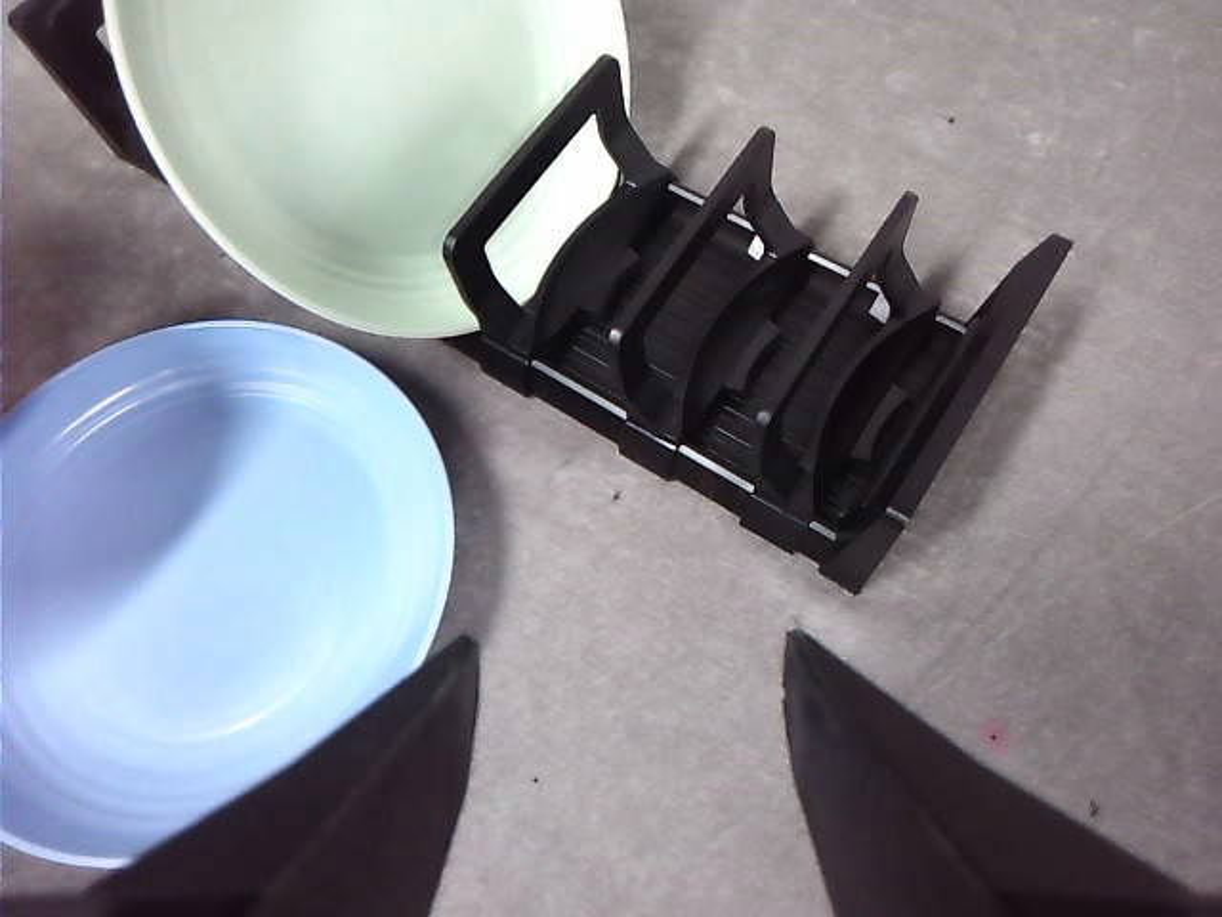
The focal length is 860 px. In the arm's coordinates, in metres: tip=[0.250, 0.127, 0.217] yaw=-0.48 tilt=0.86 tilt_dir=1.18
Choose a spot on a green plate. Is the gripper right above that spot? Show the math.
Green plate: at (325, 132)
Spot straight below the gripper: (679, 805)
Error right in the image ≈ -0.119 m
Error up in the image ≈ 0.216 m
Image right, in the arm's axes = (cos(yaw), sin(yaw)) = (cos(-0.48), sin(-0.48)) = (0.887, -0.462)
Image up, in the arm's axes = (-sin(yaw), cos(yaw)) = (0.462, 0.887)
Move = error right * image right + error up * image up = -0.119 * (0.887, -0.462) + 0.216 * (0.462, 0.887) = (-0.006, 0.247) m
Goal = tip + move = (0.250, 0.127) + (-0.006, 0.247) = (0.244, 0.374) m
Length of the move = sqrt((-0.006)^2 + 0.247^2) = 0.247 m
Lined up (within 0.02 m)? 0.247 >= 0.02, so no
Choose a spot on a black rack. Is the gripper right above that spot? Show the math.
Black rack: at (745, 333)
Spot straight below the gripper: (679, 805)
Error right in the image ≈ 0.032 m
Error up in the image ≈ 0.173 m
Image right, in the arm's axes = (cos(yaw), sin(yaw)) = (cos(-0.48), sin(-0.48)) = (0.887, -0.462)
Image up, in the arm's axes = (-sin(yaw), cos(yaw)) = (0.462, 0.887)
Move = error right * image right + error up * image up = 0.032 * (0.887, -0.462) + 0.173 * (0.462, 0.887) = (0.108, 0.139) m
Goal = tip + move = (0.250, 0.127) + (0.108, 0.139) = (0.358, 0.266) m
Length of the move = sqrt(0.108^2 + 0.139^2) = 0.176 m
Lined up (within 0.02 m)? 0.176 >= 0.02, so no
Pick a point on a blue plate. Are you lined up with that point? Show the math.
Blue plate: at (231, 516)
Spot straight below the gripper: (679, 805)
Error right in the image ≈ -0.171 m
Error up in the image ≈ 0.104 m
Image right, in the arm's axes = (cos(yaw), sin(yaw)) = (cos(-0.48), sin(-0.48)) = (0.887, -0.462)
Image up, in the arm's axes = (-sin(yaw), cos(yaw)) = (0.462, 0.887)
Move = error right * image right + error up * image up = -0.171 * (0.887, -0.462) + 0.104 * (0.462, 0.887) = (-0.104, 0.171) m
Goal = tip + move = (0.250, 0.127) + (-0.104, 0.171) = (0.146, 0.298) m
Length of the move = sqrt((-0.104)^2 + 0.171^2) = 0.200 m
Lined up (within 0.02 m)? 0.200 >= 0.02, so no
